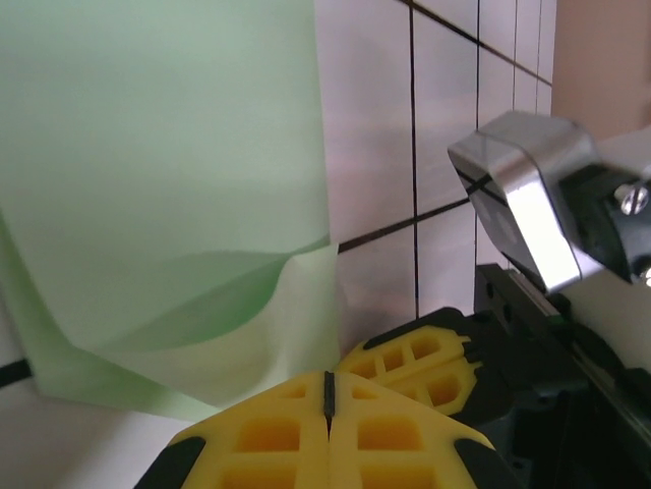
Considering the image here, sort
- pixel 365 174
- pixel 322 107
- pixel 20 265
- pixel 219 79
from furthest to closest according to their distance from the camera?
pixel 365 174 → pixel 322 107 → pixel 219 79 → pixel 20 265

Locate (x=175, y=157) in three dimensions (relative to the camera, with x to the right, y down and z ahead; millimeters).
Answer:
(-35, -21, 95)

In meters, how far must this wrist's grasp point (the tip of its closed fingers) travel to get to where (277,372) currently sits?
0.04

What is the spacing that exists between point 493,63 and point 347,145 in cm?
20.2

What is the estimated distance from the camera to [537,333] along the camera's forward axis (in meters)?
0.12

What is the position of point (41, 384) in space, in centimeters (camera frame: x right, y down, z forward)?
(-5.5, 2.7, 7.7)

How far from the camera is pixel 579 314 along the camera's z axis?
0.425 feet

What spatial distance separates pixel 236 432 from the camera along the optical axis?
0.07m

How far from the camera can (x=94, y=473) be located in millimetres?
86

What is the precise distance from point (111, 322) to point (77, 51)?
0.06 metres

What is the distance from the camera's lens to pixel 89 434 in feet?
0.28

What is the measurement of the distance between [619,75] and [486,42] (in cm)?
35.8

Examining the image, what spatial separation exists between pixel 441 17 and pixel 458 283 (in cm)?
15.7

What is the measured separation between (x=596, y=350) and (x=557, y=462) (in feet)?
0.11

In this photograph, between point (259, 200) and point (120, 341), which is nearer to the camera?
point (120, 341)

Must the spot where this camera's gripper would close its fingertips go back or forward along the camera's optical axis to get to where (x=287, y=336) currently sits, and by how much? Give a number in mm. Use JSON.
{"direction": "forward", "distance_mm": 38}

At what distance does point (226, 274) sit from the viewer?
0.363ft

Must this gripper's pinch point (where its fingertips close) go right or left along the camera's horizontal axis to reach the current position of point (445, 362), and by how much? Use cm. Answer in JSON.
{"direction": "right", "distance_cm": 3.7}

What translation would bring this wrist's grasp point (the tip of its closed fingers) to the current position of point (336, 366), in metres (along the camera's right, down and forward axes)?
(0.003, 0.011, 0.057)

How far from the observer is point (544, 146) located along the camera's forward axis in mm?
91

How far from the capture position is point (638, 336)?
10.7cm

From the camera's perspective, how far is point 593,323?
0.406 feet

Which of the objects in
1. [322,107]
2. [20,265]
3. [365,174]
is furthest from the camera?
[365,174]

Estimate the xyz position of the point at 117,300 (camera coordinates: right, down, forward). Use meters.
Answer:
(-0.045, 0.012, 0.087)

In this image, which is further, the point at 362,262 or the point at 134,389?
the point at 362,262

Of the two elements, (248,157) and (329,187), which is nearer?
(248,157)
